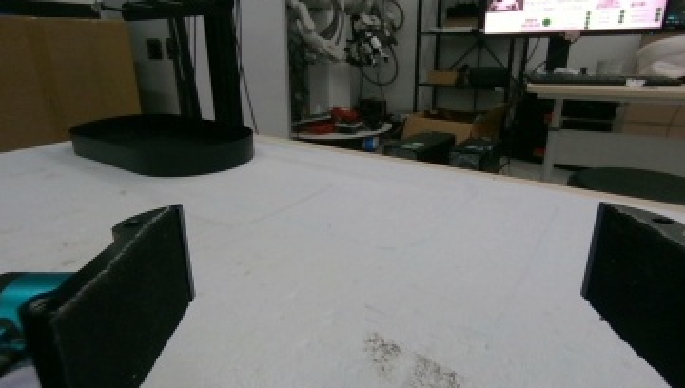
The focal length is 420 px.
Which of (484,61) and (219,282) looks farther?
(484,61)

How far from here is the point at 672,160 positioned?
4.962 feet

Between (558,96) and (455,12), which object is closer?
(558,96)

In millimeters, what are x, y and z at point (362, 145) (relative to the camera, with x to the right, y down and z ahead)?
(150, -363, 3119)

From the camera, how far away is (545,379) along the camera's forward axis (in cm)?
17.8

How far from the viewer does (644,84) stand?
1.235m

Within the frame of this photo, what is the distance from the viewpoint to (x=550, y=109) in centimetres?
262.2

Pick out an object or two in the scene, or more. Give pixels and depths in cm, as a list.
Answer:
- monitor [579,2]: 145.2 cm
- white table cover [396,261]: 27.7 cm

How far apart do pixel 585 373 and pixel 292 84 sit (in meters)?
2.931

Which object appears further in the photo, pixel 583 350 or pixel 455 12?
pixel 455 12

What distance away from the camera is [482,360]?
0.621ft

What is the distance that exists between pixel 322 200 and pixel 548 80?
124.2cm

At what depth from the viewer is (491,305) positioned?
230mm

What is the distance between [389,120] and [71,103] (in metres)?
2.294

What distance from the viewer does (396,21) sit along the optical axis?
3220 millimetres

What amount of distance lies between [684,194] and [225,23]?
144.1 centimetres

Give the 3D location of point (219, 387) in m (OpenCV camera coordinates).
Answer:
(-0.053, 0.084, 0.178)

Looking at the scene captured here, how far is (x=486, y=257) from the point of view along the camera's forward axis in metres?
0.280
